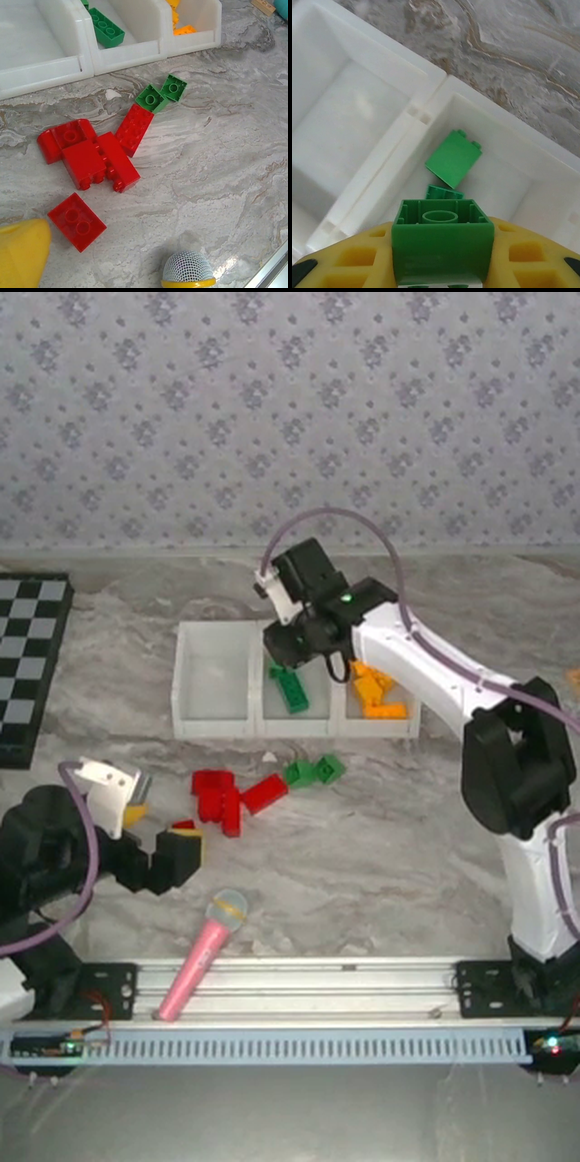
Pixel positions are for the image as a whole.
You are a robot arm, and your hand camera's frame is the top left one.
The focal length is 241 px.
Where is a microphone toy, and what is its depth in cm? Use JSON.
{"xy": [188, 269], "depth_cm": 21.8}
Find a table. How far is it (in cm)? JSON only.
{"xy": [242, 147], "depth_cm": 37.1}
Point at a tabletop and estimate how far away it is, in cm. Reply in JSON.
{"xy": [261, 153], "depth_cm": 37.9}
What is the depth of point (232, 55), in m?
0.476
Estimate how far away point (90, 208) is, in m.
0.257
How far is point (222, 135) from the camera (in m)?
0.368
